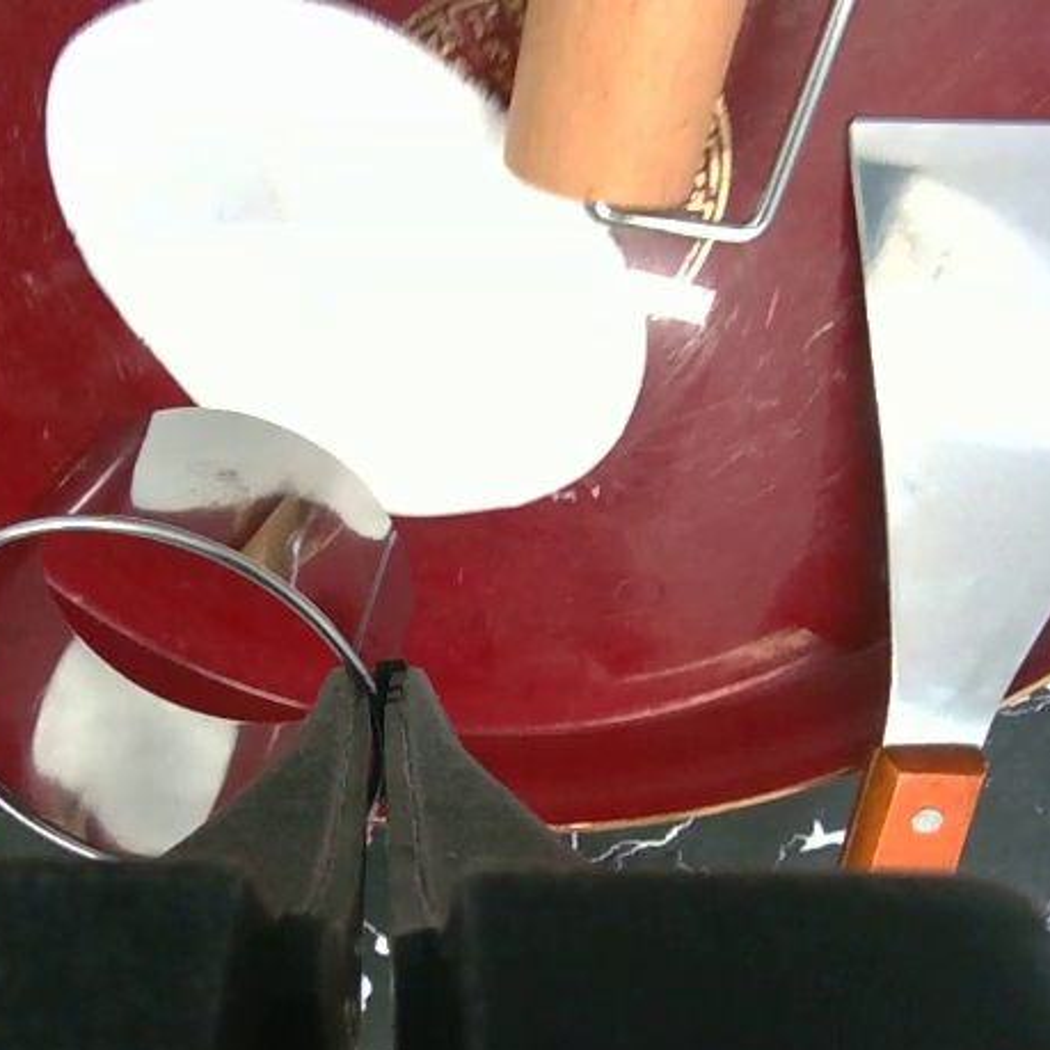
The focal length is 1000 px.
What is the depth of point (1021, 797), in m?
0.275
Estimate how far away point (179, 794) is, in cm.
17.1
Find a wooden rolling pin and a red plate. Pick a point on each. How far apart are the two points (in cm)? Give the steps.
Wooden rolling pin: at (623, 58), depth ≈ 13.5 cm
Red plate: at (650, 627), depth ≈ 23.7 cm
Gap in the image plane ≈ 9.0 cm
Depth gap = 23.7 - 13.5 = 10.2 cm
Total distance = √(gap in the image plane² + depth gap²) = √(9.0² + 10.2²) = 13.6 cm
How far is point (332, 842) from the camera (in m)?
0.083
